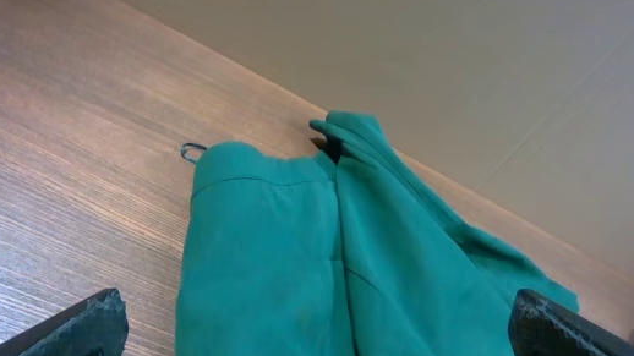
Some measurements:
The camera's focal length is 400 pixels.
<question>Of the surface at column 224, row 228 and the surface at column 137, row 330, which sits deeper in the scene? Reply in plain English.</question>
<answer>I think the surface at column 224, row 228.</answer>
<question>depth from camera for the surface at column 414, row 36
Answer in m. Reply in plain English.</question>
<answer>0.544 m, roughly.</answer>
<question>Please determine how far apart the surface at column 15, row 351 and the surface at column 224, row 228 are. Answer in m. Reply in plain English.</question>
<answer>It comes to 0.221 m.</answer>
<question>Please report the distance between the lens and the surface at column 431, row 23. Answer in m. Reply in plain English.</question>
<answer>It's roughly 0.531 m from the lens.</answer>
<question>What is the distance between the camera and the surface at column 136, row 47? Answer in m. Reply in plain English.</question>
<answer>It's roughly 0.500 m from the lens.</answer>
